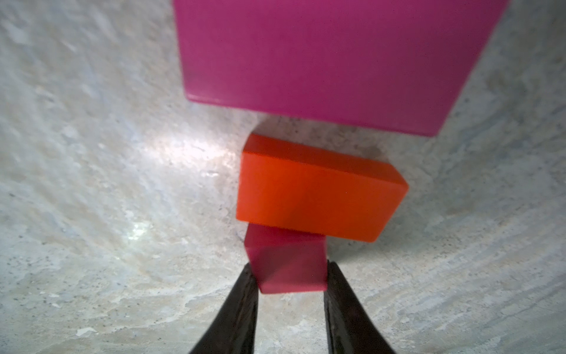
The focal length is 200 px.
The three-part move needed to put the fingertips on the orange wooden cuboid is 0.009 metres to the right, 0.053 metres up and 0.008 metres back.
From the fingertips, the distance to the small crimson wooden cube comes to 0.025 metres.
